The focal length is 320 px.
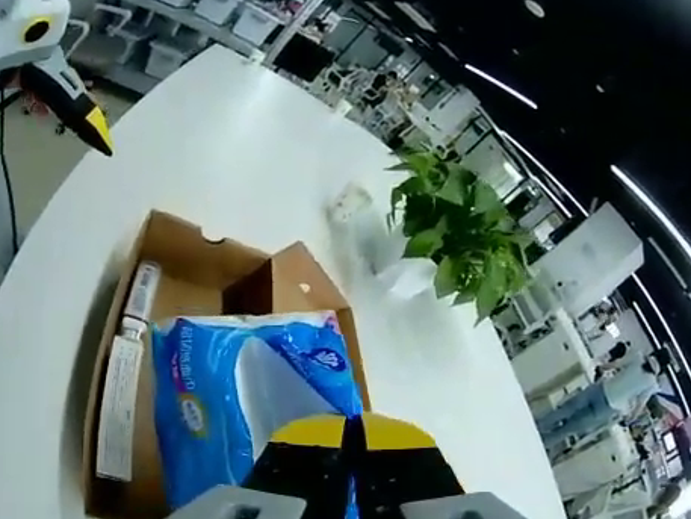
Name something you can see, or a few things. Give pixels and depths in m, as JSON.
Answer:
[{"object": "shoe box", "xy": [165, 270], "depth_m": 0.342}, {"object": "long white carton", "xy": [121, 374], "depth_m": 0.192}]

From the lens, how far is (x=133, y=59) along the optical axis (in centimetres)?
163.0

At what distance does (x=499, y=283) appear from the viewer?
1.848ft

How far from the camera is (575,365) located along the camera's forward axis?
7.517ft

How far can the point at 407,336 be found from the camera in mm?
615

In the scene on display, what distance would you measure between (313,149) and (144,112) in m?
0.539

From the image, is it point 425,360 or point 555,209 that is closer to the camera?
point 425,360

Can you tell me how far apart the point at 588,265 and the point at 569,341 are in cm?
235.2

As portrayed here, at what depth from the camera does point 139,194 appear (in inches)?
15.39

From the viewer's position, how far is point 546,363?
2503mm

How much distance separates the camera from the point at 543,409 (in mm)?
2486

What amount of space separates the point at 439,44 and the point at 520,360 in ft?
18.433

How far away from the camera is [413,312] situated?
695 millimetres

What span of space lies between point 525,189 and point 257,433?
6.467m

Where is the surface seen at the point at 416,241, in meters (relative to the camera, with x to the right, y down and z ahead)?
(0.116, -0.030, 0.515)

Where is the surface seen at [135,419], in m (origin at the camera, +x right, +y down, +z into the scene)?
(-0.194, 0.145, 0.219)

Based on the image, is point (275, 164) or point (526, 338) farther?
point (526, 338)

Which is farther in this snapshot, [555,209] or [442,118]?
[442,118]
